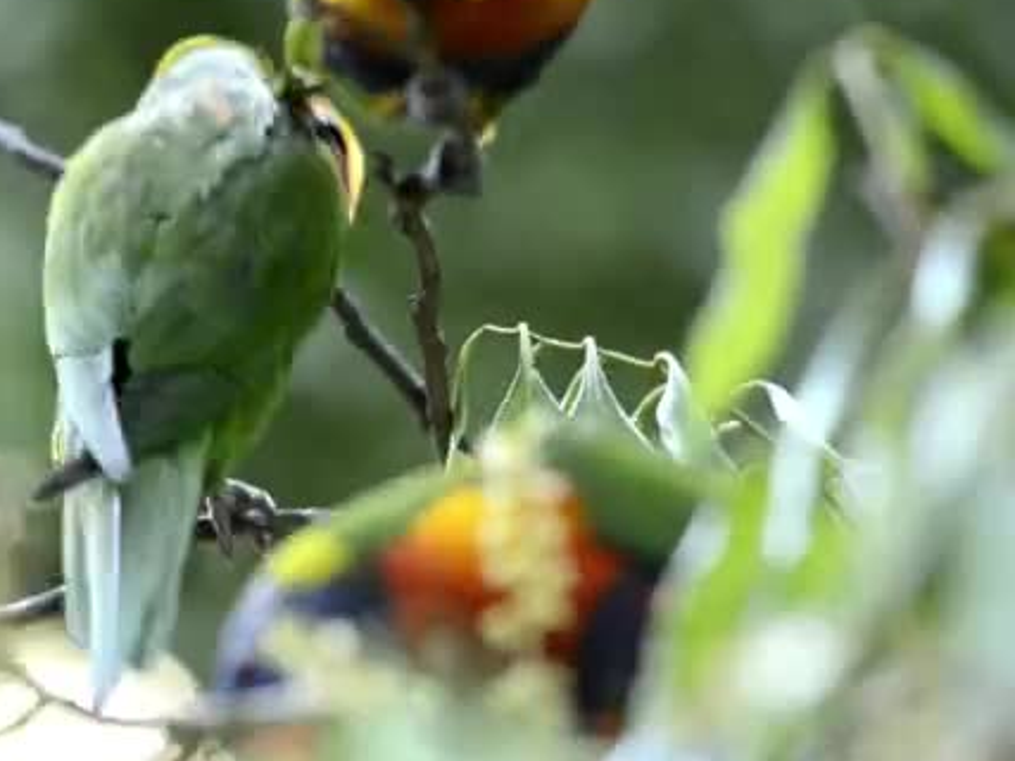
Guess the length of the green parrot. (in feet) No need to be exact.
Somewhere around 1 ft.
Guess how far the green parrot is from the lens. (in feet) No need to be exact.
It's about 5 ft away.
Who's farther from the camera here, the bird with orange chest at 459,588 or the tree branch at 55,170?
My answer is the tree branch.
